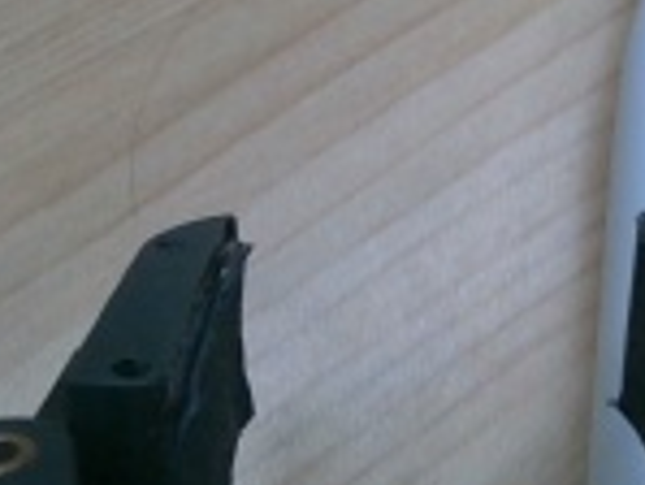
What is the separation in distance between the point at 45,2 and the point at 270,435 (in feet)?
0.30

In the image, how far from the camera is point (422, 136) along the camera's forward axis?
6.55 inches

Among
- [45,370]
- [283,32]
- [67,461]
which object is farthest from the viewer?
[283,32]

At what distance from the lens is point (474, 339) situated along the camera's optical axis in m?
0.15

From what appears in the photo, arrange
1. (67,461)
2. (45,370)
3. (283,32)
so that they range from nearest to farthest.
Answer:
1. (67,461)
2. (45,370)
3. (283,32)

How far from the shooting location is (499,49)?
0.17m

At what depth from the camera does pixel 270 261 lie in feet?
0.52

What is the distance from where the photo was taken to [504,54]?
17.2 centimetres

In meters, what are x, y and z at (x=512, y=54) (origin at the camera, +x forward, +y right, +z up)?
(0.172, 0.035, 0.035)

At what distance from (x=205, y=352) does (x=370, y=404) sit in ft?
0.24

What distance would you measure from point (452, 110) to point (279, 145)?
32 mm

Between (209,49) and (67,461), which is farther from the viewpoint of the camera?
(209,49)

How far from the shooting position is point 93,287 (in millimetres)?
158

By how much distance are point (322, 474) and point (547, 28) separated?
91 mm

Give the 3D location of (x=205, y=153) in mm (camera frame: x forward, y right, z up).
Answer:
(166, -21, 16)

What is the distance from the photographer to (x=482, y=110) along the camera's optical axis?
0.17 metres

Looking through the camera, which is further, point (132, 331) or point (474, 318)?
point (474, 318)

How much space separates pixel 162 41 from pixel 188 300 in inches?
3.98

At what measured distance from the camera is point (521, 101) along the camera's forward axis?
0.552ft

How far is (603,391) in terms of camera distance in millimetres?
146

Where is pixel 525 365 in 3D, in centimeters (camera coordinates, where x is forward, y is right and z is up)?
(15.2, 3.3, -2.0)

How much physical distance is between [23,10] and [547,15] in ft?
0.32

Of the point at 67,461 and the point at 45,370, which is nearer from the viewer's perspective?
the point at 67,461
